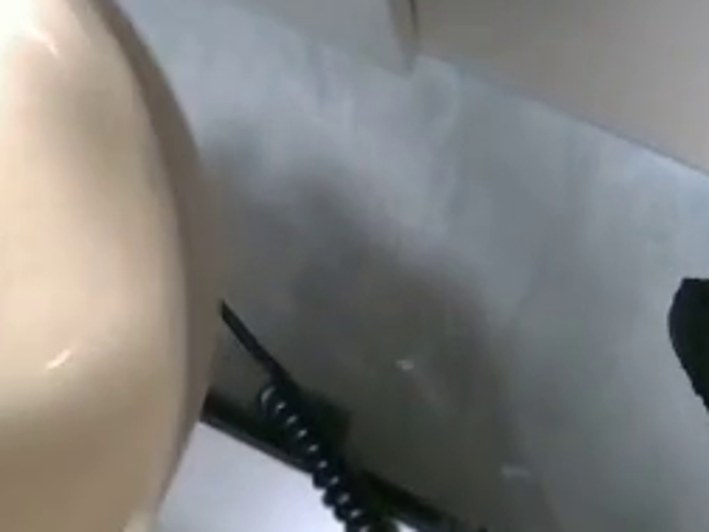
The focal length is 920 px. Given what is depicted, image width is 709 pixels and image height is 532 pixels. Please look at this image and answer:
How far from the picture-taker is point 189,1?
699 millimetres

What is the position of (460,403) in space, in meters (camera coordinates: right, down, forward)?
(0.073, 0.098, 0.662)

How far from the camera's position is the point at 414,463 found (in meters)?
0.665

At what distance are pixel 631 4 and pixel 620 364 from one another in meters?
0.357

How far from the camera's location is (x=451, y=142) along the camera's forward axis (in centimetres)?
66.9

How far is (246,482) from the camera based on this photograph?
1.400 feet

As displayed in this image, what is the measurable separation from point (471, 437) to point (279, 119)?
0.883ft

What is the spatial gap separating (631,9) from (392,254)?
0.342m

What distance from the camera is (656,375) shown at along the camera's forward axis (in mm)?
647

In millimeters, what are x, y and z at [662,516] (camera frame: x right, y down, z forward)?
(208, 171, 642)

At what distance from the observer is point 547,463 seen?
0.653 metres

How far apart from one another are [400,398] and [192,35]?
312 millimetres

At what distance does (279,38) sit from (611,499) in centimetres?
40.5

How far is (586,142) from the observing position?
25.95 inches

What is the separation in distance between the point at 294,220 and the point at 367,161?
0.068m

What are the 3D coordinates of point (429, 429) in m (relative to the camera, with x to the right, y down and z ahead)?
(0.051, 0.117, 0.665)

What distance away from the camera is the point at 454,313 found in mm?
666

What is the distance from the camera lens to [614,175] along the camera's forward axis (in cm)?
65.6
